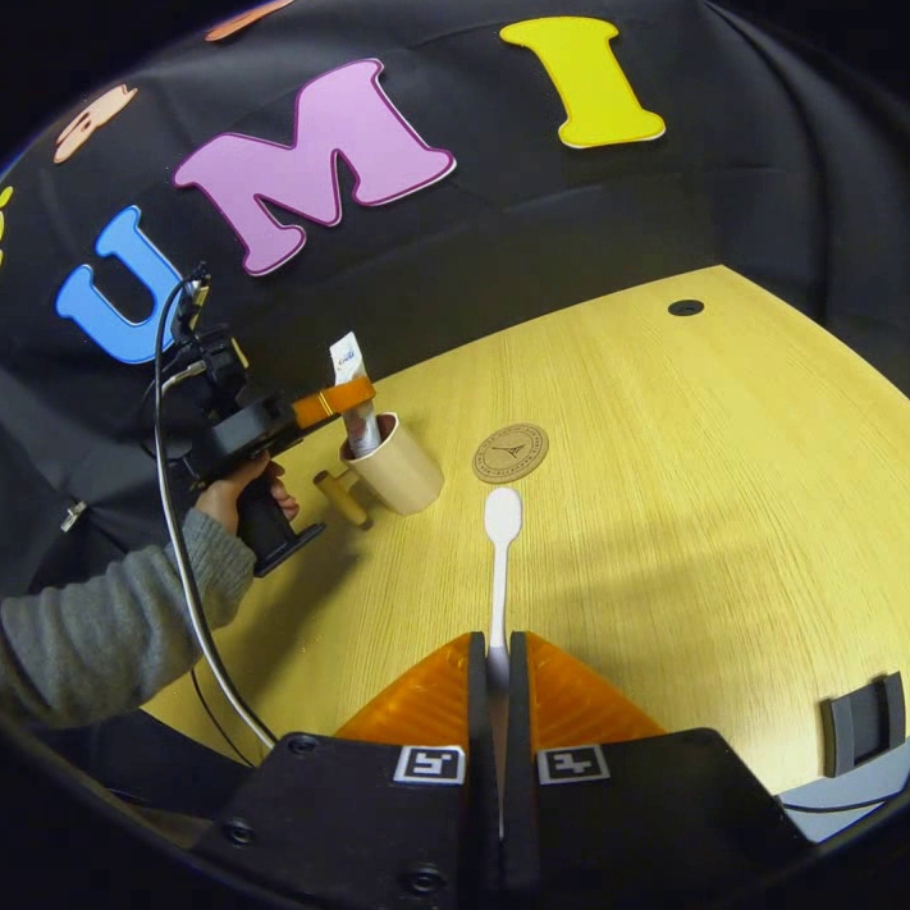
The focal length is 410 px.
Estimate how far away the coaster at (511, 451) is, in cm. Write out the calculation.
Real span ~ 9.4 cm
Edge pixels: (474, 471), (547, 435)
Span in the image = sqrt((547 - 474)**2 + (471 - 435)**2) = 81 px
Depth = focal length * real span / span in the image = 410 * 9.4 / 81 = 47.6 cm
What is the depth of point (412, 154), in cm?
41.1
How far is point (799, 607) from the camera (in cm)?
19.6
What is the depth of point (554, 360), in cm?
55.7
